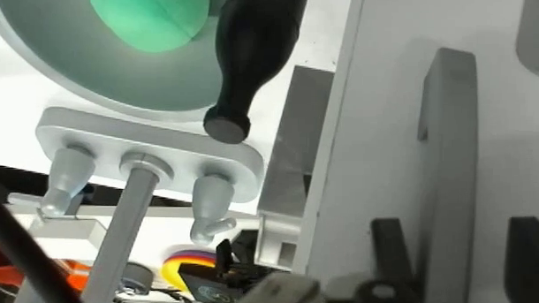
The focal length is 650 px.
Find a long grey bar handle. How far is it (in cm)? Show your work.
Location: (449, 109)
Edges: (423, 199), (474, 199)
Apparent size = 474 - 423 = 51 px
Real size ≈ 1.4 cm
Depth = focal length × real size / apparent size = 650 × 1.4 / 51 = 17.8 cm
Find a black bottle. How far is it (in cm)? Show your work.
Location: (264, 7)
Edges: (219, 19), (296, 40)
Apparent size = √((296 - 219)² + (40 - 19)²) = 80 px
Real size ≈ 3.2 cm
Depth = focal length × real size / apparent size = 650 × 3.2 / 80 = 26.0 cm
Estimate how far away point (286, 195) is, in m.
0.234
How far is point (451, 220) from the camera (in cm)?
17.1
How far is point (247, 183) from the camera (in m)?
0.454
